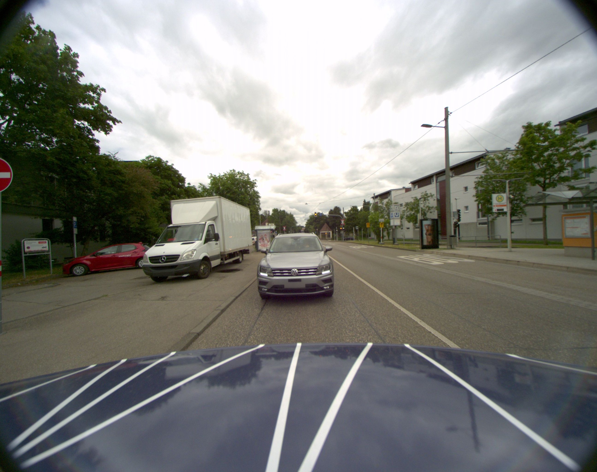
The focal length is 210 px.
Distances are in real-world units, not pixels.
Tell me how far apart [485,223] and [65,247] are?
1889 inches

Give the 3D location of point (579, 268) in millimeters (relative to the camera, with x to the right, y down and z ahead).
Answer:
(9563, 1036, 7154)

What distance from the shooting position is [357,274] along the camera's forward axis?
8.56 metres

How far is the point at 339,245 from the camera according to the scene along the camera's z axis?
32863mm

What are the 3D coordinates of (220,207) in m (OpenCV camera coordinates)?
(-3.54, -1.38, 9.35)

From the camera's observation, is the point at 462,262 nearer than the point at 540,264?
No

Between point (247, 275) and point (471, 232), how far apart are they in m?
32.4

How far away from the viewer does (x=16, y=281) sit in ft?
31.7

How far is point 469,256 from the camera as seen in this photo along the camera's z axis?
37.3ft

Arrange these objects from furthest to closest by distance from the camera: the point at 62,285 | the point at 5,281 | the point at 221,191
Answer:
the point at 221,191
the point at 5,281
the point at 62,285

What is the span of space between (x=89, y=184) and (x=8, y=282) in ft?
18.4

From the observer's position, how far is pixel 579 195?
288 inches

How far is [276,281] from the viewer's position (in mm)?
4517

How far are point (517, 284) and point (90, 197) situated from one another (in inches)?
944

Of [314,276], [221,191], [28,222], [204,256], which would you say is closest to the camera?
[314,276]

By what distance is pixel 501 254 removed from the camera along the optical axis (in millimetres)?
11363

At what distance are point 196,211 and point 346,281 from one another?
6.81m

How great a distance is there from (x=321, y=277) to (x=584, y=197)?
10.2 meters

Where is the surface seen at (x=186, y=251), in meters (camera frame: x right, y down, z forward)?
(-3.95, 0.45, 7.30)

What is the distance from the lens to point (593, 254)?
25.3 feet

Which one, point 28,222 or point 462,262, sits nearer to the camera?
point 462,262

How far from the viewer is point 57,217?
13.8m

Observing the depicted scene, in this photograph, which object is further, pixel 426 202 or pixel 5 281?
pixel 426 202
